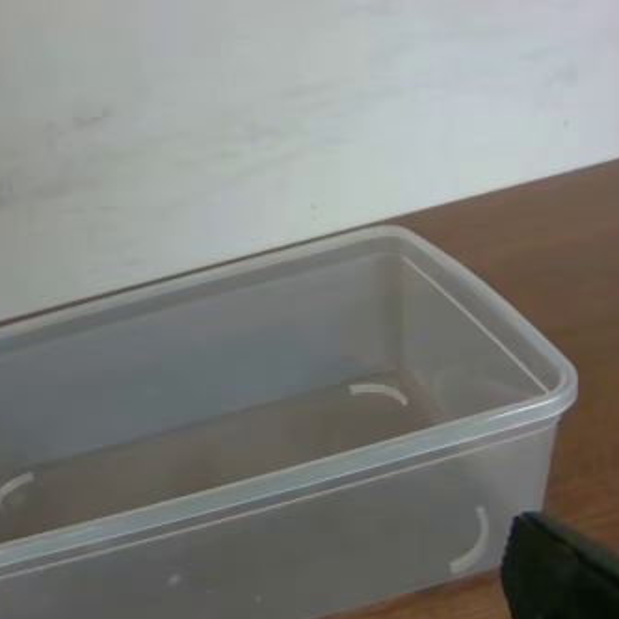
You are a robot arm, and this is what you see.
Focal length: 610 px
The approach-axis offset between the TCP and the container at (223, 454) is 233 millimetres.
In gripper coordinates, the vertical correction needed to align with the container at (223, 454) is 159 millimetres down.
